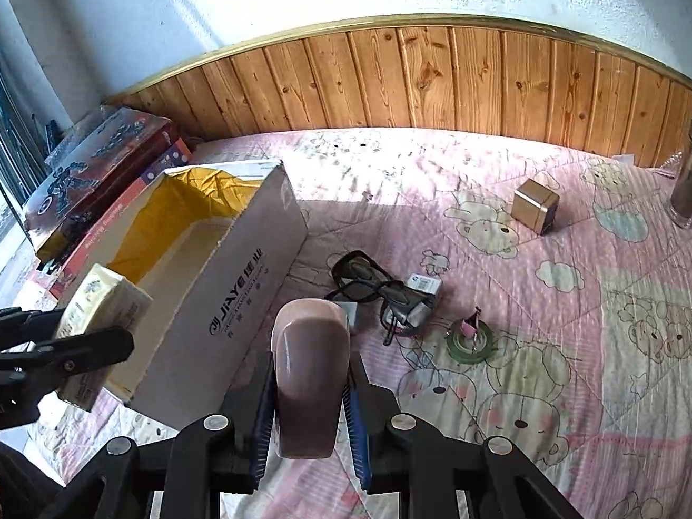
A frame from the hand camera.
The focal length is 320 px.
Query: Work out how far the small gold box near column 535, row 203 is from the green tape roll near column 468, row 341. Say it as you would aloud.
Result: twenty centimetres
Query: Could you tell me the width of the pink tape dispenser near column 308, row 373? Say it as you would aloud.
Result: two centimetres
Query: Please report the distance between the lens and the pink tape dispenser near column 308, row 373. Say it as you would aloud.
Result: ten centimetres
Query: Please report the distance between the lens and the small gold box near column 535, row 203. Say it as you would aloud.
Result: thirty-two centimetres
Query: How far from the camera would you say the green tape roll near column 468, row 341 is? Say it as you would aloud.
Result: twenty-eight centimetres
